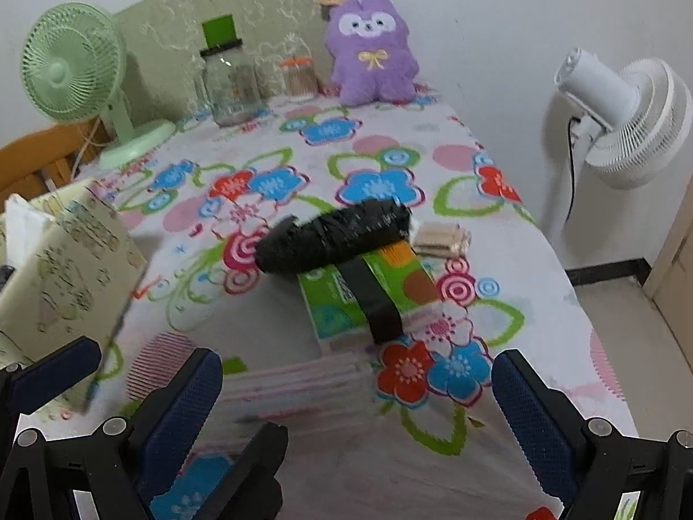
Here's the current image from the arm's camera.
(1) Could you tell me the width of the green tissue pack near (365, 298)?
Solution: 7.3 cm
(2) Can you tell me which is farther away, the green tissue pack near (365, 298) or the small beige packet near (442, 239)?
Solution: the small beige packet
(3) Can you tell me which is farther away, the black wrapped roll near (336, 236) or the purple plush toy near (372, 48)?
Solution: the purple plush toy
